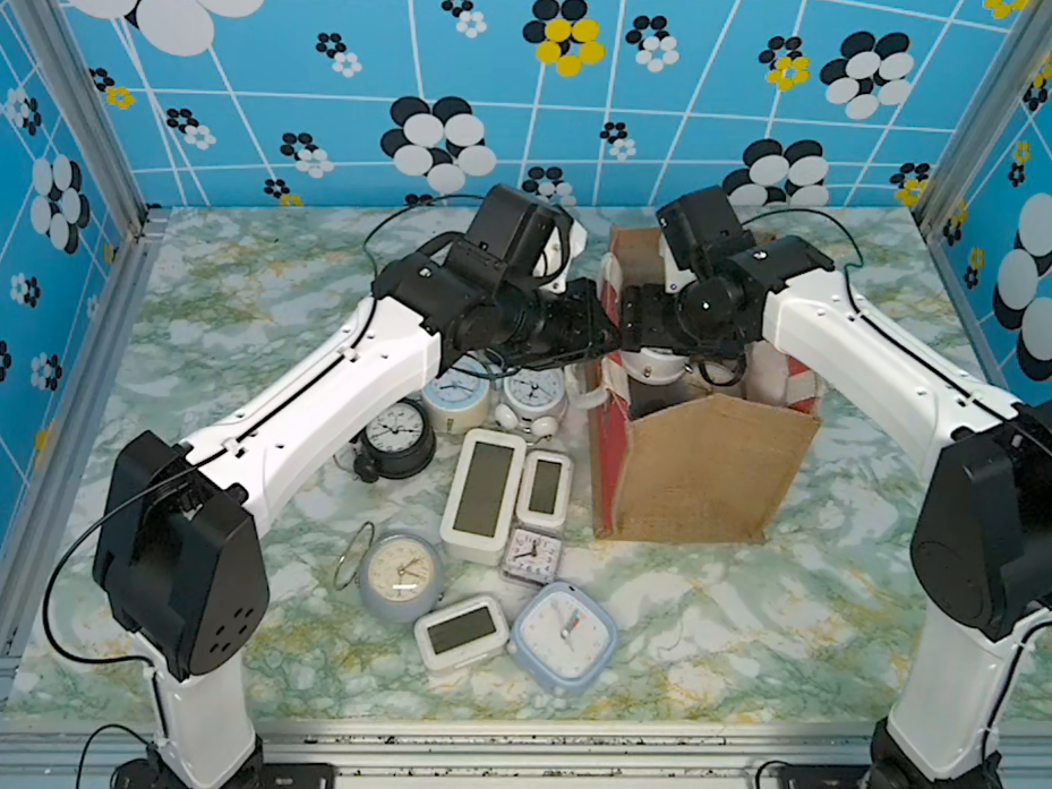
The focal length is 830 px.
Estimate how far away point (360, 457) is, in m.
0.953
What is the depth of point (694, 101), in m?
1.126
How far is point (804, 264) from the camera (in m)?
0.651
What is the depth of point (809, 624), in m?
0.859
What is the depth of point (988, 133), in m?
1.103
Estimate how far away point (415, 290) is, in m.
0.601
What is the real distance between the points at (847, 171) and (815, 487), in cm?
50.1
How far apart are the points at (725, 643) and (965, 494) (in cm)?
44.1
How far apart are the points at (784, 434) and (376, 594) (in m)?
0.428
